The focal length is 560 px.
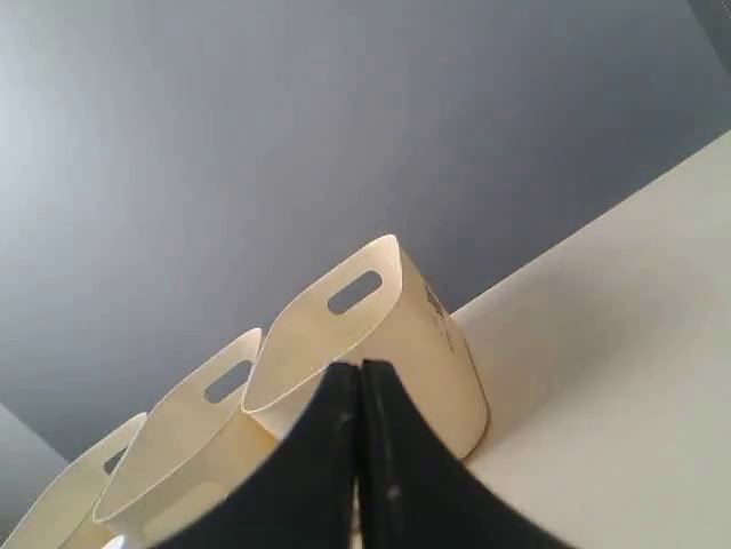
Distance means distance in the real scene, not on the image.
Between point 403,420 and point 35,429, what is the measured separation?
1.327m

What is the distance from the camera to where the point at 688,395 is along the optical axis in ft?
1.225

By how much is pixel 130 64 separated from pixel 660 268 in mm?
824

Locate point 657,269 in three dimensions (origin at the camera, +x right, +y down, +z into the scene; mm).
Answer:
(259, 16, 501)

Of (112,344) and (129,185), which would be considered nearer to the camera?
(129,185)

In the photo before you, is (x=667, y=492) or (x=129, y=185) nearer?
(x=667, y=492)

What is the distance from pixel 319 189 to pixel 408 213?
0.159 meters

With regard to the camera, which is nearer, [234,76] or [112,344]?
[234,76]

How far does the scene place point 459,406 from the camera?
1.510 feet

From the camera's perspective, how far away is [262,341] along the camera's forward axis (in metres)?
0.616

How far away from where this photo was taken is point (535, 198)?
3.118 ft

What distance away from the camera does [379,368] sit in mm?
112

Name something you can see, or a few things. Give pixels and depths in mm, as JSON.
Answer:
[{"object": "bins", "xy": [378, 331], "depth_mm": 420}]

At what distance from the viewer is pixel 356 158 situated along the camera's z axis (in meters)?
0.943

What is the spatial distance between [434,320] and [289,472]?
43.0 cm

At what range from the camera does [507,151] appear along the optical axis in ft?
3.044

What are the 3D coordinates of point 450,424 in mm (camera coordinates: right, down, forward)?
(70, 140, 456)

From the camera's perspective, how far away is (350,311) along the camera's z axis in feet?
2.208
